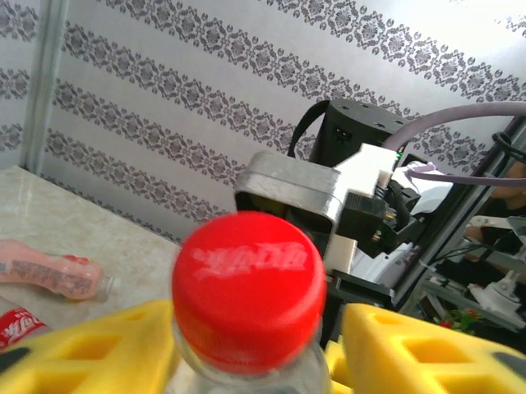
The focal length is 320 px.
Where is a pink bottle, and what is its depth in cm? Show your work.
Position in the image: (77, 278)
Endpoints: (53, 292), (62, 255)
Apparent size = √((62 − 53)² + (292 − 255)²) = 38 px
True size ≈ 5.9 cm
Distance from the camera = focal length × true size ÷ apparent size = 320 × 5.9 ÷ 38 = 49.7 cm
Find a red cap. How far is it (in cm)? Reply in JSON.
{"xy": [234, 332], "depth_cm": 6.1}
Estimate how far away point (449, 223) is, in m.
0.70
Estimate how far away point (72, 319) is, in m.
0.51
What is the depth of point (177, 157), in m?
0.80
